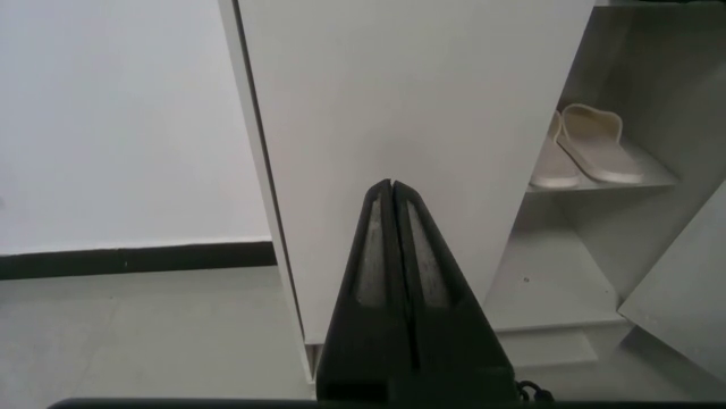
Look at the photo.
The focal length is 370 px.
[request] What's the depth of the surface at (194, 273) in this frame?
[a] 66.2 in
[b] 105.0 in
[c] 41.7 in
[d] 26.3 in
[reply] [d] 26.3 in
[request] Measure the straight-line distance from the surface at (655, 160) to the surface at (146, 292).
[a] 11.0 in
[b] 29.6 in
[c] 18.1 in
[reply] [b] 29.6 in
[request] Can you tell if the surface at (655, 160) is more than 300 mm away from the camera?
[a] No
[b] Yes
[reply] [b] Yes
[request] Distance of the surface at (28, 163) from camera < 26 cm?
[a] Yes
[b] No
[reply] [b] No
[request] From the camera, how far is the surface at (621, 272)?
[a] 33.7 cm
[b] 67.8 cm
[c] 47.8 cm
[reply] [c] 47.8 cm
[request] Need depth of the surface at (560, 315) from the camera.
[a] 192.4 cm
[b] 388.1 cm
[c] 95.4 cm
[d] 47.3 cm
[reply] [d] 47.3 cm
